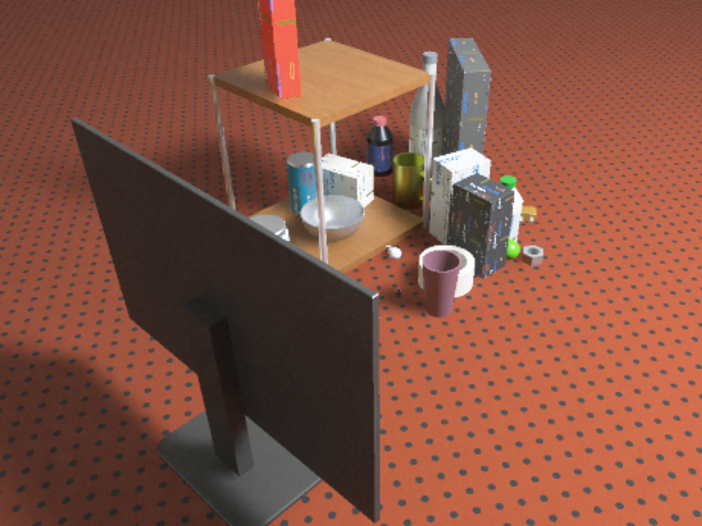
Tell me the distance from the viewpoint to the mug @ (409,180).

Roughly 147 centimetres.

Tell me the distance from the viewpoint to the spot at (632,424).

Roughly 99 centimetres.

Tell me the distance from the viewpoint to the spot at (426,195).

Roughly 140 centimetres.

